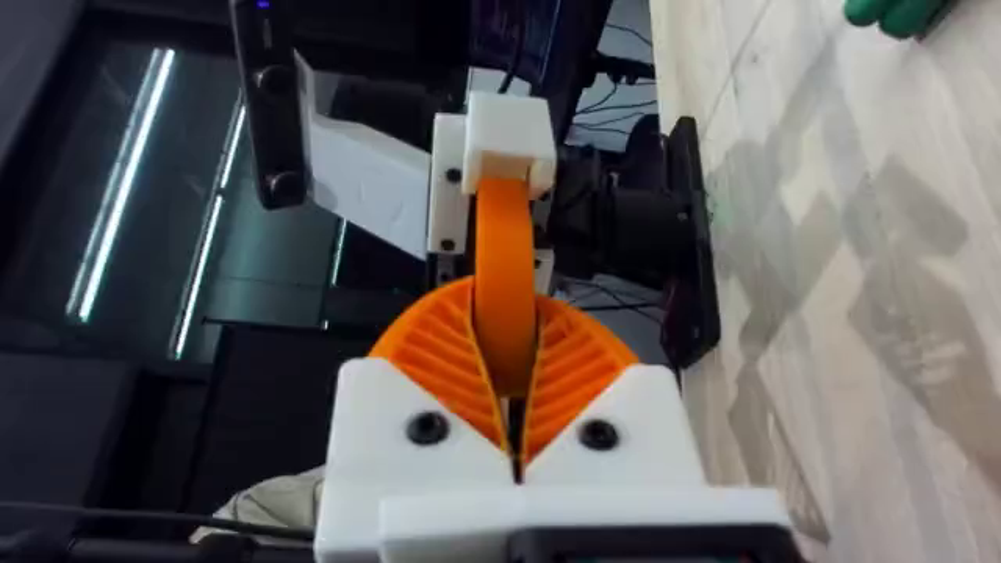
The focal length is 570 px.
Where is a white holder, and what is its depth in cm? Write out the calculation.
Location: (504, 139)
Opposite edges: (465, 141), (554, 147)
Size in pixels = √((554 - 465)² + (147 - 141)²) = 89 px
Actual size ≈ 3.3 cm
Distance = focal length · actual size / size in pixels = 570 · 3.3 / 89 = 21.1 cm
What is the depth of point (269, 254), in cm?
310.3
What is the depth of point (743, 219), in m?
0.366
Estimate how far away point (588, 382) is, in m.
0.139
